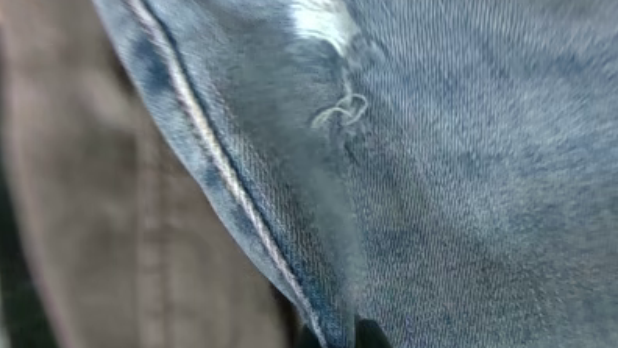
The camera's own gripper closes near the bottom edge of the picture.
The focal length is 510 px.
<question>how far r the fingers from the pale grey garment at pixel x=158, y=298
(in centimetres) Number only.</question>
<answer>4.8</answer>
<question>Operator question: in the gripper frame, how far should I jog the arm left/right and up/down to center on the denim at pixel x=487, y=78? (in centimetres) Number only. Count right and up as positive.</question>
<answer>[3.7, 3.7]</answer>
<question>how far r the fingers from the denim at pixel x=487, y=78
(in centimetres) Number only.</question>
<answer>7.3</answer>
